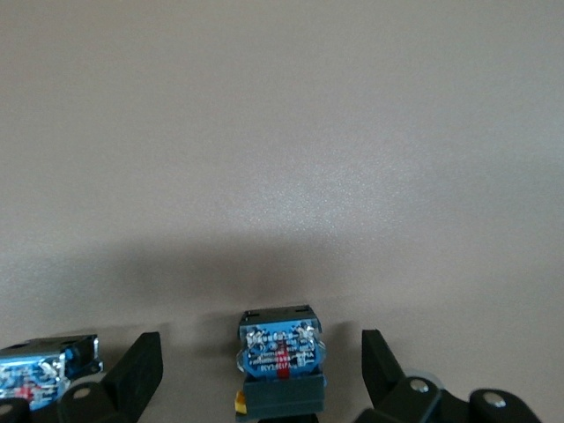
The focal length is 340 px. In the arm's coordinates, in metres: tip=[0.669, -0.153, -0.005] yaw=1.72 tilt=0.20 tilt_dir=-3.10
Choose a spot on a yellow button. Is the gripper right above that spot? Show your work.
Yellow button: at (241, 403)
Spot straight below the gripper: (261, 336)
Gap right in the picture ≈ -0.009 m
Gap up in the picture ≈ -0.023 m
Picture right, in the arm's axes = (cos(yaw), sin(yaw)) = (cos(1.72), sin(1.72)) = (-0.149, 0.989)
Picture up, in the arm's axes = (-sin(yaw), cos(yaw)) = (-0.989, -0.149)
Move = gap right × picture right + gap up × picture up = -0.009 × (-0.149, 0.989) + (-0.023) × (-0.989, -0.149) = (0.024, -0.005) m
Target = tip + move = (0.669, -0.153) + (0.024, -0.005) = (0.693, -0.158) m
Distance to move = √(0.024² + (-0.005)²) = 0.025 m
Lined up (within 0.02 m)? 0.025 ≥ 0.02, so no
